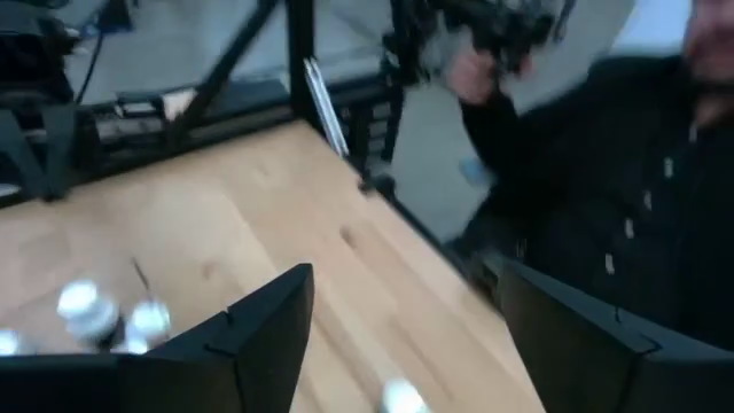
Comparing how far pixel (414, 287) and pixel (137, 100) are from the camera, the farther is pixel (137, 100).
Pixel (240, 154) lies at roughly 0.564 m from the camera.
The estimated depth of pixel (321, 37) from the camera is 0.590 m.
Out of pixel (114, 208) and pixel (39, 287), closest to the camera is pixel (39, 287).
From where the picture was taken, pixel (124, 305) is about 0.380 m away.
